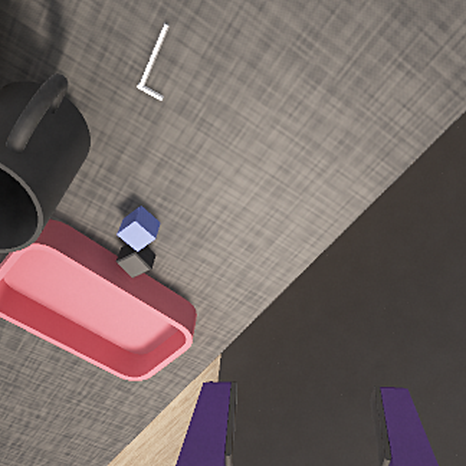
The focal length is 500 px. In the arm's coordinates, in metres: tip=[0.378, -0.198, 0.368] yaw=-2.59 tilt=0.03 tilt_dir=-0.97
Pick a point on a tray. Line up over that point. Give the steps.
Tray: at (91, 305)
Spot straight below the gripper: (291, 44)
Error right in the picture ≈ -0.183 m
Error up in the picture ≈ -0.249 m
Picture right, in the arm's axes = (cos(yaw), sin(yaw)) = (cos(-2.59), sin(-2.59)) = (-0.852, -0.524)
Picture up, in the arm's axes = (-sin(yaw), cos(yaw)) = (0.524, -0.852)
Move = error right * picture right + error up * picture up = -0.183 * (-0.852, -0.524) + (-0.249) * (0.524, -0.852) = (0.025, 0.308) m
Target = tip + move = (0.378, -0.198) + (0.025, 0.308) = (0.403, 0.110) m
Length of the move = sqrt(0.025^2 + 0.308^2) = 0.309 m
Lined up before the move (within 0.02 m)? 0.309 >= 0.02, so no
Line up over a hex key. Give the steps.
Hex key: at (151, 62)
Spot straight below the gripper: (291, 44)
Error right in the picture ≈ -0.093 m
Error up in the picture ≈ -0.014 m
Picture right, in the arm's axes = (cos(yaw), sin(yaw)) = (cos(-2.59), sin(-2.59)) = (-0.852, -0.524)
Picture up, in the arm's axes = (-sin(yaw), cos(yaw)) = (0.524, -0.852)
Move = error right * picture right + error up * picture up = -0.093 * (-0.852, -0.524) + (-0.014) * (0.524, -0.852) = (0.072, 0.061) m
Target = tip + move = (0.378, -0.198) + (0.072, 0.061) = (0.450, -0.137) m
Length of the move = sqrt(0.072^2 + 0.061^2) = 0.094 m
Lined up before the move (within 0.02 m)? 0.094 >= 0.02, so no
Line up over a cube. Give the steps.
Cube: at (138, 227)
Spot straight below the gripper: (291, 44)
Error right in the picture ≈ -0.115 m
Error up in the picture ≈ -0.138 m
Picture right, in the arm's axes = (cos(yaw), sin(yaw)) = (cos(-2.59), sin(-2.59)) = (-0.852, -0.524)
Picture up, in the arm's axes = (-sin(yaw), cos(yaw)) = (0.524, -0.852)
Move = error right * picture right + error up * picture up = -0.115 * (-0.852, -0.524) + (-0.138) * (0.524, -0.852) = (0.026, 0.178) m
Target = tip + move = (0.378, -0.198) + (0.026, 0.178) = (0.404, -0.020) m
Length of the move = sqrt(0.026^2 + 0.178^2) = 0.180 m
Lined up before the move (within 0.02 m)? 0.180 >= 0.02, so no
